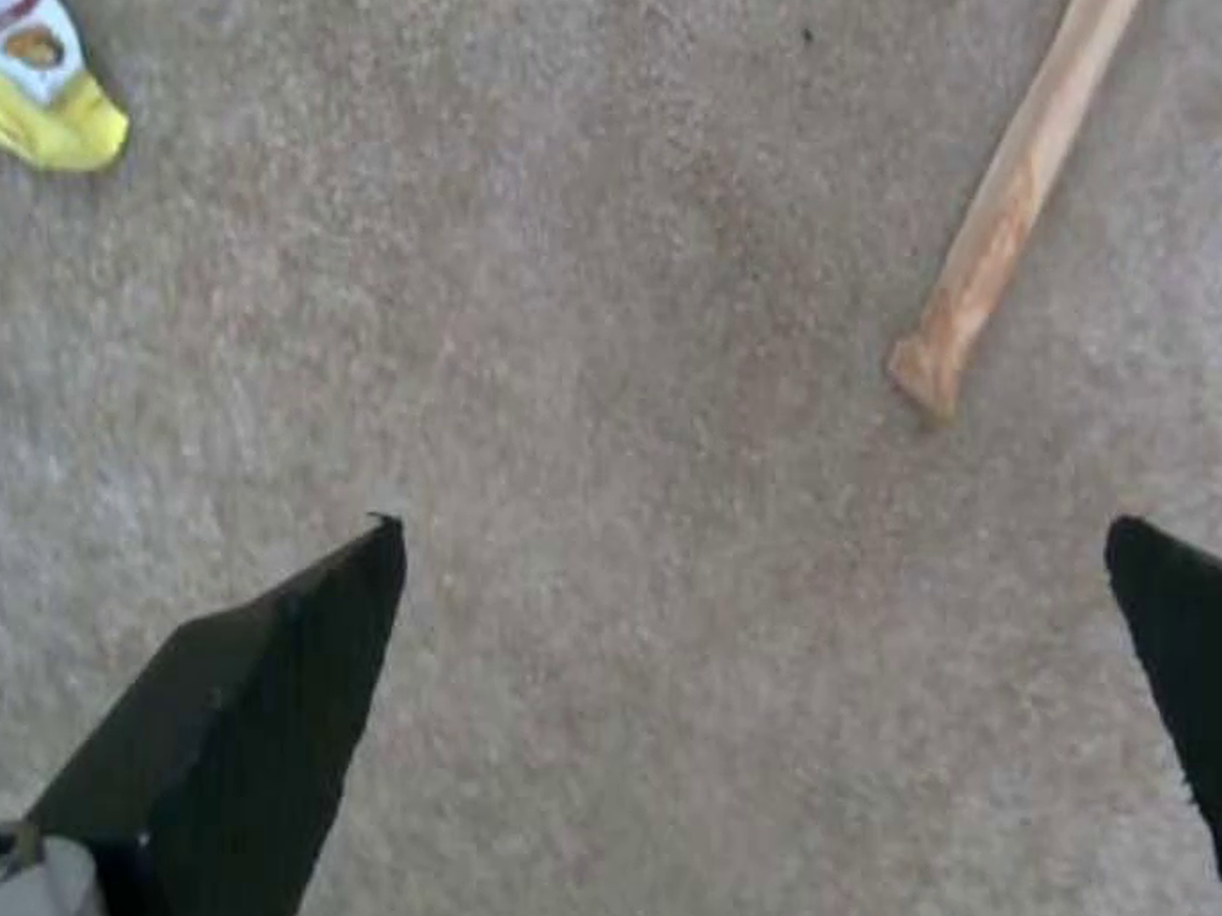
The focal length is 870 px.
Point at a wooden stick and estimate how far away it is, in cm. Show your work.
Position in the image: (1030, 162)
Opposite edges: (1000, 142), (1060, 169)
Apparent size = √((1060 - 1000)² + (169 - 142)²) = 66 px
Real size ≈ 1.9 cm
Distance from the camera = focal length × real size / apparent size = 870 × 1.9 / 66 = 25.0 cm
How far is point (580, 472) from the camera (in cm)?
27.7
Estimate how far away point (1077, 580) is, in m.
0.27
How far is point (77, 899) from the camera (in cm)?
6.6
